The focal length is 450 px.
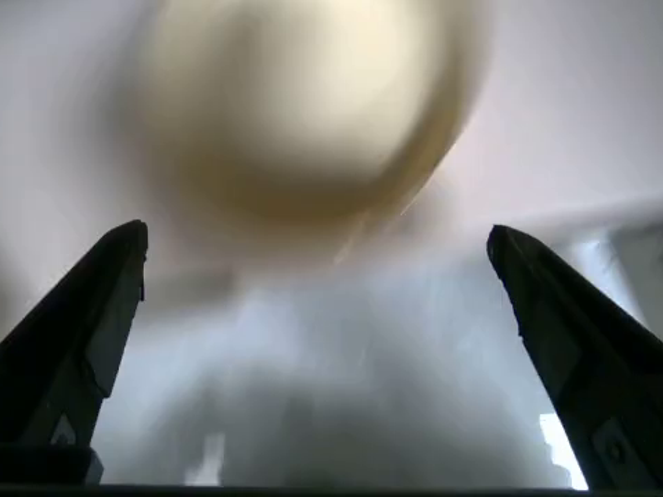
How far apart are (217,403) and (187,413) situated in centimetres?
5.4

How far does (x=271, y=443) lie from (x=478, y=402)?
0.942 ft

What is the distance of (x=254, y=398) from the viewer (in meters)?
0.643

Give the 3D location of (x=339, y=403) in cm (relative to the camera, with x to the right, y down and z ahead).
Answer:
(0.9, 21.1, 62.1)

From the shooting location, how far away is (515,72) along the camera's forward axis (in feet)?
0.615

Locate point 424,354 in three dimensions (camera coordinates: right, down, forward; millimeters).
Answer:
(118, 136, 598)

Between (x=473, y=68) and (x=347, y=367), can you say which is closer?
(x=473, y=68)

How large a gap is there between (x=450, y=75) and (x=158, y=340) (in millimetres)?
612

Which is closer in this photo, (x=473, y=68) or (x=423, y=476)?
(x=473, y=68)

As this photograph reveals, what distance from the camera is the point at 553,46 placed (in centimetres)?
18.5

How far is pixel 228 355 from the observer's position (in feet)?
2.131

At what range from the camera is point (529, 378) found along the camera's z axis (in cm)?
57.6

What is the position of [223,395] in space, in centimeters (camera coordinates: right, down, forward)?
(-16.0, 21.6, 65.3)

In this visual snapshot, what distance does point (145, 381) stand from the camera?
676 mm

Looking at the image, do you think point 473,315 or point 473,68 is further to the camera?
point 473,315

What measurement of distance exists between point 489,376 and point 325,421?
0.223m

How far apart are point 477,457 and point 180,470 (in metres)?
0.427

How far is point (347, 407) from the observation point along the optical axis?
0.619 m

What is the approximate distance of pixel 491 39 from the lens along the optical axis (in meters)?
0.187

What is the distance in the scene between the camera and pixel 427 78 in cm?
19.3

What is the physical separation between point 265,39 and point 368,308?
0.452 metres
